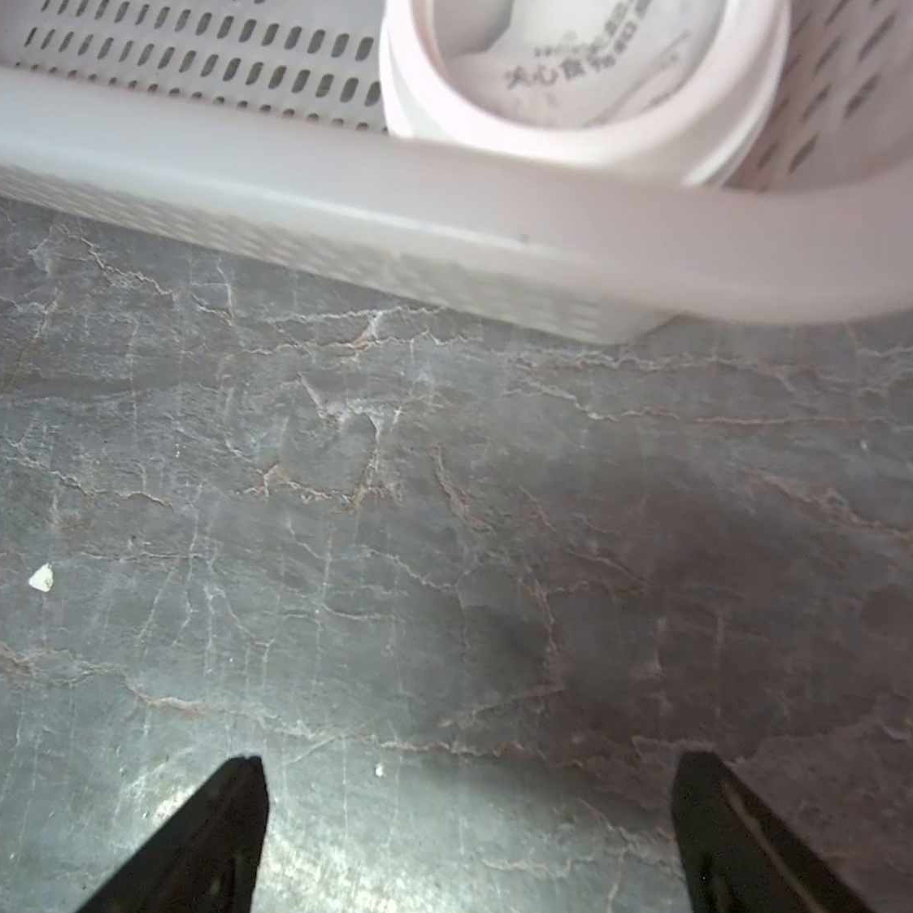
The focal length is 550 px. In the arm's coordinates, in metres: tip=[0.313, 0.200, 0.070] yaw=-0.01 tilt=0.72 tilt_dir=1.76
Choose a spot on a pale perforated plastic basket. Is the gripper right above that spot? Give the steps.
Pale perforated plastic basket: at (621, 227)
Where the gripper would land: (501, 727)
Gap right in the picture ≈ 0.025 m
Gap up in the picture ≈ 0.066 m
Picture right, in the arm's axes = (cos(yaw), sin(yaw)) = (cos(-0.01), sin(-0.01)) = (1.000, -0.010)
Picture up, in the arm's axes = (-sin(yaw), cos(yaw)) = (0.010, 1.000)
Move = gap right × picture right + gap up × picture up = 0.025 × (1.000, -0.010) + 0.066 × (0.010, 1.000) = (0.026, 0.066) m
New position = tip + move = (0.313, 0.200) + (0.026, 0.066) = (0.339, 0.266) m
Length of the move = √(0.026² + 0.066²) = 0.071 m
Lined up (within 0.02 m)? 0.071 ≥ 0.02, so no
